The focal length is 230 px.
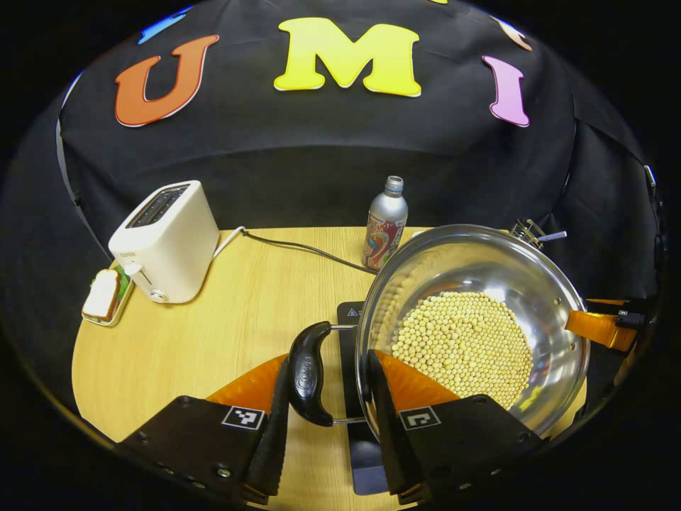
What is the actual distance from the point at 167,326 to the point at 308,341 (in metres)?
0.32

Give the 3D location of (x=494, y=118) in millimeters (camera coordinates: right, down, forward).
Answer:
(415, -425, 396)

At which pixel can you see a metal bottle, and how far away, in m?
(386, 224), 0.331 m

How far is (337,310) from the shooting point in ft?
1.05

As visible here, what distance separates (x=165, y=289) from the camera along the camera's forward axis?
0.938ft

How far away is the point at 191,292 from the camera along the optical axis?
0.32 meters

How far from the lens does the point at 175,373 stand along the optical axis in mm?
225

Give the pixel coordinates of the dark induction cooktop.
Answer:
(349, 341)

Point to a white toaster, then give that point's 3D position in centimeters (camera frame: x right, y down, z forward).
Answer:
[167, 240], at (-24.6, -2.5, 25.4)

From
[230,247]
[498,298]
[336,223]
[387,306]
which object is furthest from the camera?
[336,223]

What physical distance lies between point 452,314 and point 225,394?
218 millimetres

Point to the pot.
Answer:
[546,284]

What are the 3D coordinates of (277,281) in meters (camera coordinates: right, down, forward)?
(-0.109, 0.050, 0.377)

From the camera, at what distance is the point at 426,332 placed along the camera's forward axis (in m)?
0.20

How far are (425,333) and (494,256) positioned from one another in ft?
0.41

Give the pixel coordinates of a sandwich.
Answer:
(103, 294)

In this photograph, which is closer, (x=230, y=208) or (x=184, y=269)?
(x=184, y=269)

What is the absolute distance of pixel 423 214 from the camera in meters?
0.59

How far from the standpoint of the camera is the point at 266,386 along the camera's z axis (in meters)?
0.09

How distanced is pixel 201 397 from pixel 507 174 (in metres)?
0.89

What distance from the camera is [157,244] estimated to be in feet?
0.78

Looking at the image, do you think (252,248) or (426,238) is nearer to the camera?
(426,238)
